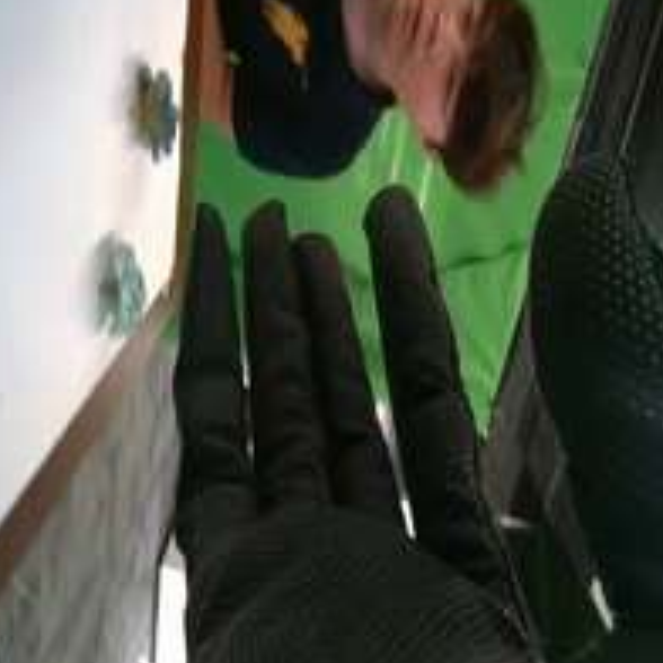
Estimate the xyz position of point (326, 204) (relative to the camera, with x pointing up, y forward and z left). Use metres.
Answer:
(0.254, 1.365, 0.018)

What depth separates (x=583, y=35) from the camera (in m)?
1.242

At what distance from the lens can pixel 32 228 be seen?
21.9 cm

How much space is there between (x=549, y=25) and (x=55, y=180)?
1438mm

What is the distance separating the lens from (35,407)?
0.239m

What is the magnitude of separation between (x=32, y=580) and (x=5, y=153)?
154.9cm

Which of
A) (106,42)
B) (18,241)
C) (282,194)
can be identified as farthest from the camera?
(282,194)

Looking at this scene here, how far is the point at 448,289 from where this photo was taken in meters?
1.418

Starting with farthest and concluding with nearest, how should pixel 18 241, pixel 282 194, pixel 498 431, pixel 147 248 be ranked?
pixel 498 431, pixel 282 194, pixel 147 248, pixel 18 241

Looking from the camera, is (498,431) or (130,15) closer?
(130,15)

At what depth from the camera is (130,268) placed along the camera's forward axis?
0.315 m

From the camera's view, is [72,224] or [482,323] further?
[482,323]

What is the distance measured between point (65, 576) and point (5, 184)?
1681mm

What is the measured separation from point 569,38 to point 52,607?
218.1 centimetres

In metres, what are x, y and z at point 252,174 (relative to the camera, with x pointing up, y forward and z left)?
(0.306, 1.332, 0.275)

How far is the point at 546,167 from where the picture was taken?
132.6 centimetres

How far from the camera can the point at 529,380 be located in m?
2.413

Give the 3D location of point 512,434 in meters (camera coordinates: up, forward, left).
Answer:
(-0.398, 2.578, -1.242)

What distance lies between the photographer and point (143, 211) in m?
0.346

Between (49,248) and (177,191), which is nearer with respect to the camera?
(49,248)

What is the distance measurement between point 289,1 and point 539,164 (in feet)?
3.301

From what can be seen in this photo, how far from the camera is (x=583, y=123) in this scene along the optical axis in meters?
2.266

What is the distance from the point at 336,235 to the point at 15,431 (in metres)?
1.197
